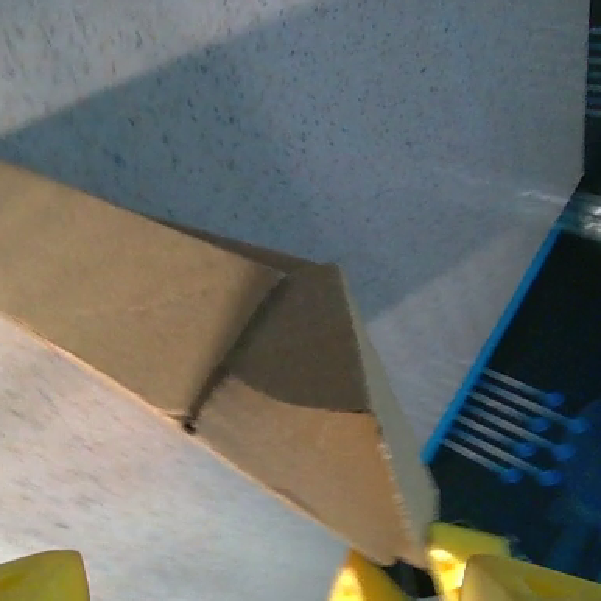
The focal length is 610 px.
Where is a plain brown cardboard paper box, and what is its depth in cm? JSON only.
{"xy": [242, 340], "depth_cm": 12.7}
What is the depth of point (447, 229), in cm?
52.8
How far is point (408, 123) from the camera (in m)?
0.410
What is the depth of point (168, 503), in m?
0.374
